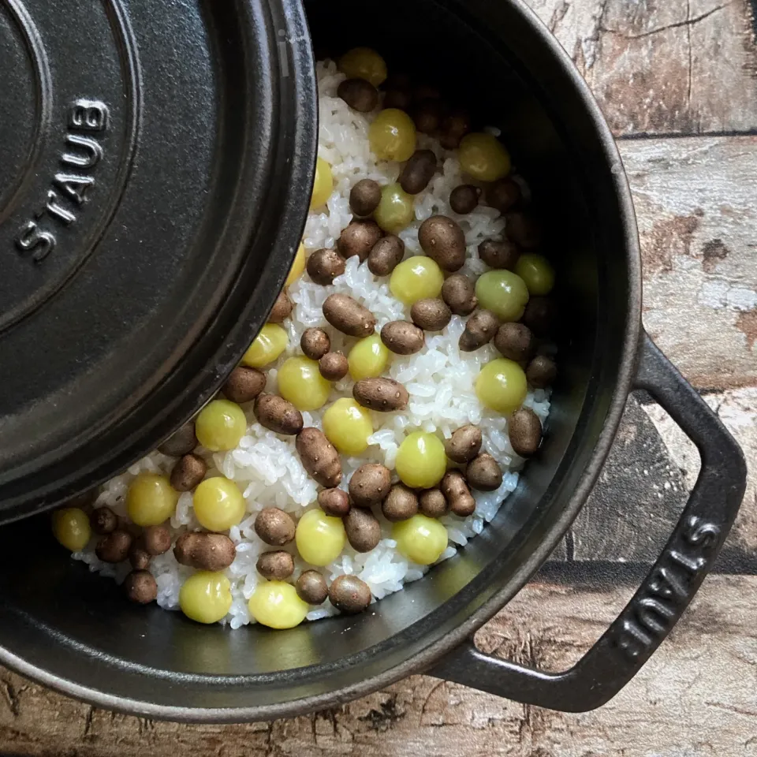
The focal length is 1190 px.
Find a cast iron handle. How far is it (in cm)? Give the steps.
Position in the image: (654, 587)
Opposite edges: (547, 706), (724, 429)
Apparent size = sqrt((724 - 547)^2 + (706 - 429)^2) = 329 px
True size ≈ 8.1 cm
Distance from the camera = focal length * true size / apparent size = 1190 * 8.1 / 329 = 29.3 cm
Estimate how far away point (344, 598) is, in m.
0.329
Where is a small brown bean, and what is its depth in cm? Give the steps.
Position in the image: (205, 551)
Opposite edges: (173, 549), (236, 553)
Apparent size = sqrt((236 - 173)^2 + (553 - 549)^2) = 63 px
True size ≈ 1.7 cm
Distance from the camera = focal length * true size / apparent size = 1190 * 1.7 / 63 = 32.1 cm
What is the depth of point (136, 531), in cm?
34.5
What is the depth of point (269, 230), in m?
0.268
